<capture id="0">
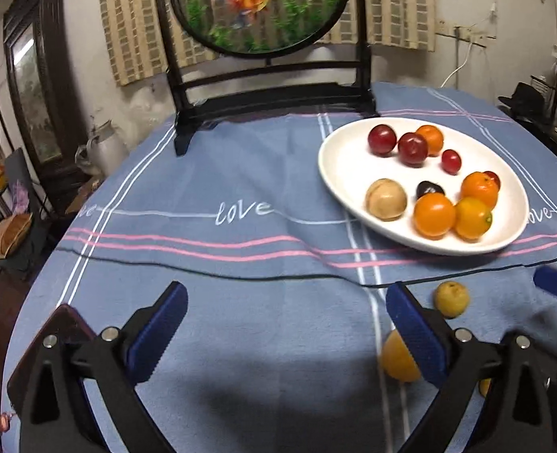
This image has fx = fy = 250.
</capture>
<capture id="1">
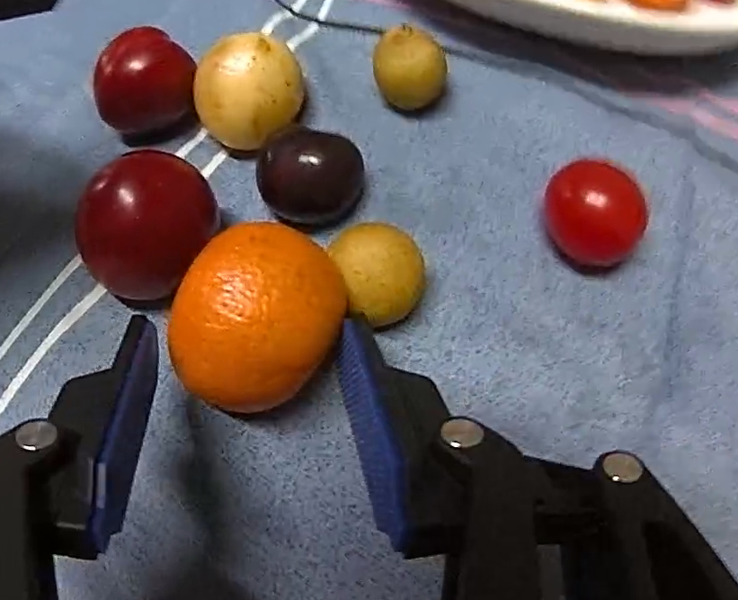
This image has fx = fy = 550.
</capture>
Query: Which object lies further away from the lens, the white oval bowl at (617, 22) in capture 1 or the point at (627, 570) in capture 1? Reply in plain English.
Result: That would be the white oval bowl at (617, 22) in capture 1.
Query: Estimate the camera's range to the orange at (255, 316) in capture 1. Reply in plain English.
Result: Estimated at 10.8 centimetres.
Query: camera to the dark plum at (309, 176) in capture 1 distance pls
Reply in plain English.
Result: The depth is 14.7 centimetres.
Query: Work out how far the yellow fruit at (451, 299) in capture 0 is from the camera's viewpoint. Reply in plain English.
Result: About 13.5 centimetres.
